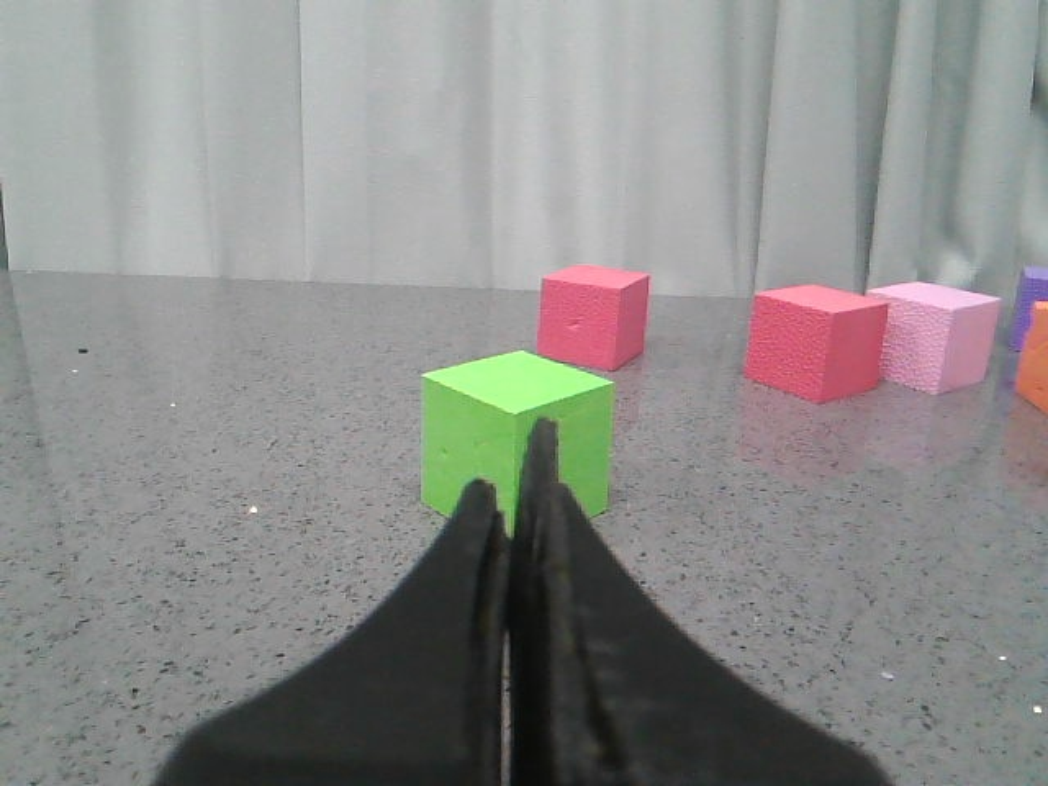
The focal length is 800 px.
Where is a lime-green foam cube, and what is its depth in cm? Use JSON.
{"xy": [482, 405], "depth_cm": 31.9}
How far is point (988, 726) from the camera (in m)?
0.242
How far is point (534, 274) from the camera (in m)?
0.798
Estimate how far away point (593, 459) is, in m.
0.346
